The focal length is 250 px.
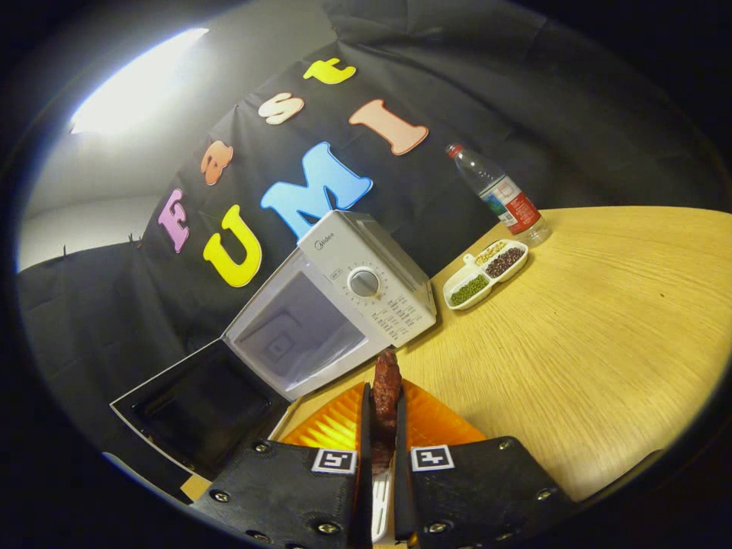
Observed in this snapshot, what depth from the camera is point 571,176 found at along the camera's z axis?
0.484 m

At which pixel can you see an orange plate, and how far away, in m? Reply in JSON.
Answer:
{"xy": [437, 423], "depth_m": 0.085}

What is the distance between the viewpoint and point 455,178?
0.695 meters

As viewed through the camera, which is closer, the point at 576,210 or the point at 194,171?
the point at 576,210

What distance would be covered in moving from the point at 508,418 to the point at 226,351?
519mm

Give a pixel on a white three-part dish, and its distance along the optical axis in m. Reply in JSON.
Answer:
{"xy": [486, 275], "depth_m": 0.322}

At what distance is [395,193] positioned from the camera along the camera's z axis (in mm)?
756

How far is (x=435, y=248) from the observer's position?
0.745 m

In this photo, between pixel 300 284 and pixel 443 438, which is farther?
pixel 300 284

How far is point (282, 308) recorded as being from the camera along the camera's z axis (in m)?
0.431

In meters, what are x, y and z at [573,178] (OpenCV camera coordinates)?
(0.588, -0.333, 0.480)

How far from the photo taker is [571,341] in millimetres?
132

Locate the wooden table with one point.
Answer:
(613, 344)

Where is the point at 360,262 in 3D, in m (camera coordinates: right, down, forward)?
(-0.008, -0.019, 0.340)

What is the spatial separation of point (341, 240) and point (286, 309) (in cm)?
19.1

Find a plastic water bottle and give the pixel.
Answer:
(502, 195)

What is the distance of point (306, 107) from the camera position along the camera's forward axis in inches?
31.11

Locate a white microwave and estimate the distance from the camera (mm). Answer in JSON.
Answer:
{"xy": [338, 309], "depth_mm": 391}

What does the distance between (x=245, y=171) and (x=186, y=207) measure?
44.1cm

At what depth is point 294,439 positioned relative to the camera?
0.252 feet

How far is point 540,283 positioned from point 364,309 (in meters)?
0.238

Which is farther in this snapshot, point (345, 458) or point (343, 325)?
point (343, 325)
